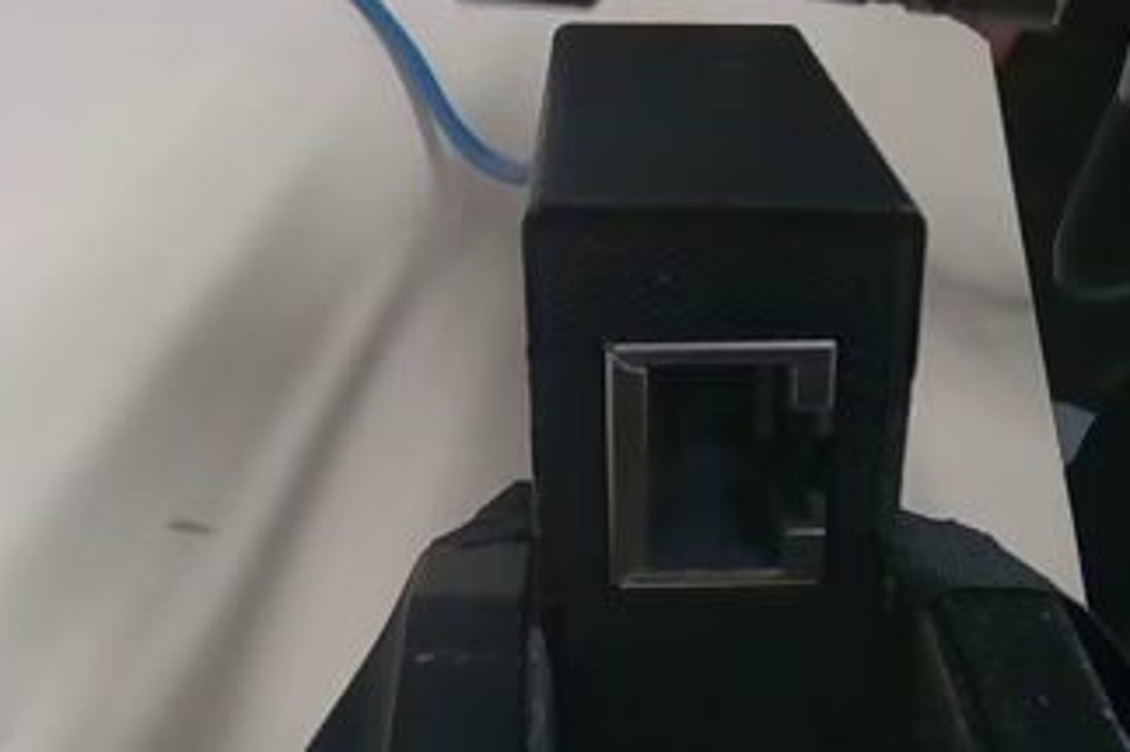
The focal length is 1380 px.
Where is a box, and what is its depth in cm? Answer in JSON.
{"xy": [715, 519], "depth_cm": 7.8}
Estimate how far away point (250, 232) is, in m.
0.299
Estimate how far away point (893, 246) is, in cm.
7.5
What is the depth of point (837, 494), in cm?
7.7
